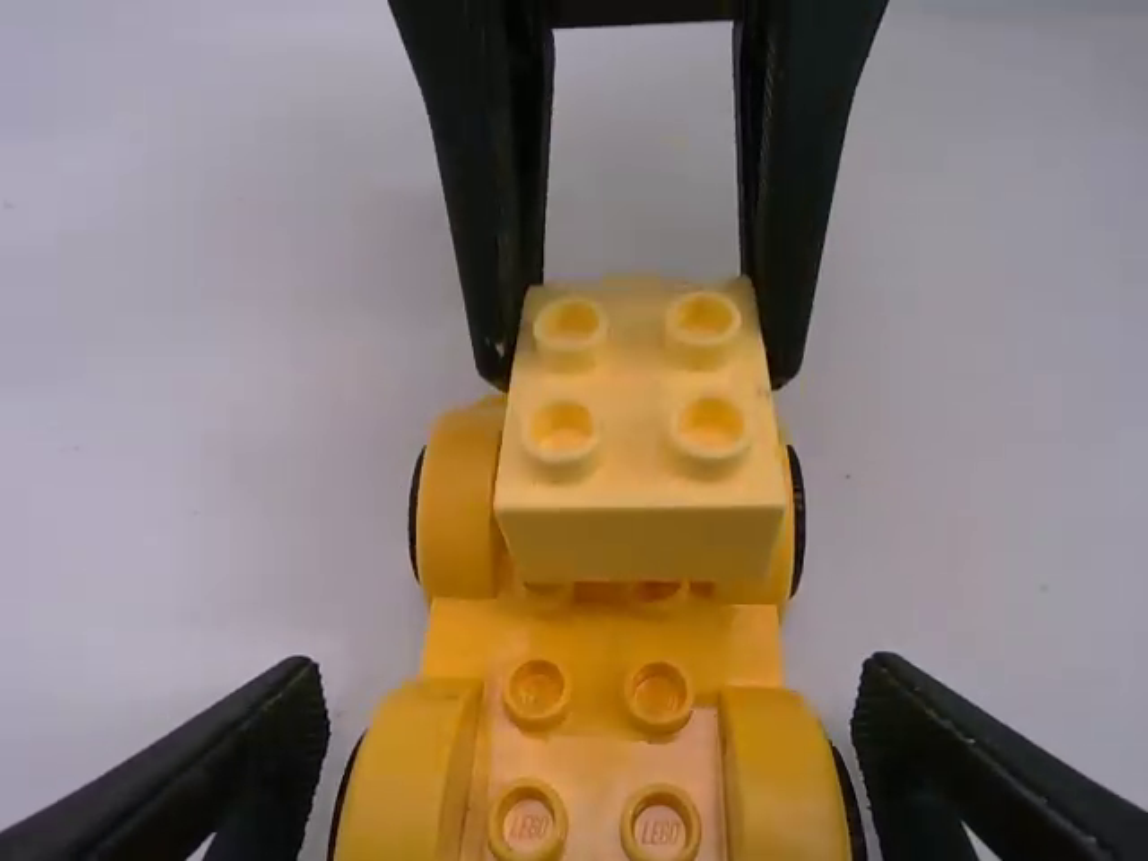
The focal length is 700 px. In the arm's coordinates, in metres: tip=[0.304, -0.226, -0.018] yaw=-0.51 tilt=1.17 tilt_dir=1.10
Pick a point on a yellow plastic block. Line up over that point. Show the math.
Yellow plastic block: pixel (643, 470)
Where the gripper would land: (593, 691)
Offset right in the picture ~ 0.009 m
Offset up in the picture ~ 0.013 m
Picture right, in the arm's axes = (cos(yaw), sin(yaw)) = (cos(-0.51), sin(-0.51)) = (0.873, -0.488)
Picture up, in the arm's axes = (-sin(yaw), cos(yaw)) = (0.488, 0.873)
Move = offset right * picture right + offset up * picture up = 0.009 * (0.873, -0.488) + 0.013 * (0.488, 0.873) = (0.014, 0.007) m
Goal = tip + move = (0.304, -0.226) + (0.014, 0.007) = (0.318, -0.219) m
Length of the move = sqrt(0.014**2 + 0.007**2) = 0.016 m
Lined up before moving (within 0.02 m)? 0.016 < 0.02, so yes
